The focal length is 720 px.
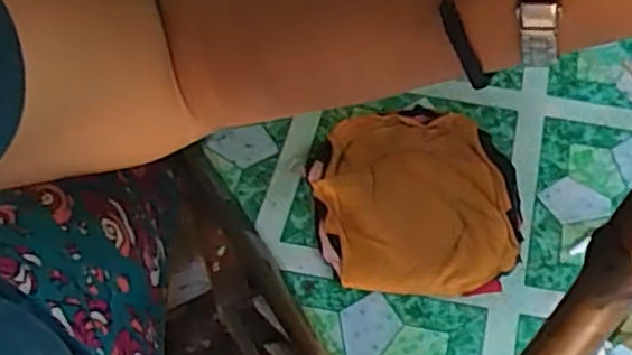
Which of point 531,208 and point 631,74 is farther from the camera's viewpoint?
point 631,74

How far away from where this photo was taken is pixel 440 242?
1.727 ft

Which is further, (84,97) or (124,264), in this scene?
(124,264)

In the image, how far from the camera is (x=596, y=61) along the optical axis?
63.3cm

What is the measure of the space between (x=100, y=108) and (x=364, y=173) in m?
0.288

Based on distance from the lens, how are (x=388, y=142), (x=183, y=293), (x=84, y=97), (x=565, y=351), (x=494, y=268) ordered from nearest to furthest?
1. (x=84, y=97)
2. (x=565, y=351)
3. (x=494, y=268)
4. (x=388, y=142)
5. (x=183, y=293)

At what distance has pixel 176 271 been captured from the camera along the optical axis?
1032mm

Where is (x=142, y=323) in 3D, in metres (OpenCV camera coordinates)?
(-0.150, 0.126, 0.628)

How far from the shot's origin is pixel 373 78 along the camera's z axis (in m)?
0.313

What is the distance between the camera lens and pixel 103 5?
0.315 meters

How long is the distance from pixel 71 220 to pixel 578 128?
1.411 feet

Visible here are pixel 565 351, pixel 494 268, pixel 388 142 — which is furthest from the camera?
pixel 388 142

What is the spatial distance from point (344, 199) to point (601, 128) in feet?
0.745

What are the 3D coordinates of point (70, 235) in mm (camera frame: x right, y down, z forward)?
(-205, 49, 604)

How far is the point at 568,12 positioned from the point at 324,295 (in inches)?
12.57

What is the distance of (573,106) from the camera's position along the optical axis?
608 millimetres

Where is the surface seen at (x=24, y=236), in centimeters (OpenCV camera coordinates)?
(-24.0, 4.9, 59.6)

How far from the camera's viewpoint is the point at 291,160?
57.7cm

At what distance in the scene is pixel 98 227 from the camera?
0.616 meters

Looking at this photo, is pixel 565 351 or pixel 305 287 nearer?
pixel 565 351

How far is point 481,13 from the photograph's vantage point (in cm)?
26.2

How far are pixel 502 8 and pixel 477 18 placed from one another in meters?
0.011

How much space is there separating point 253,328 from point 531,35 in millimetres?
835
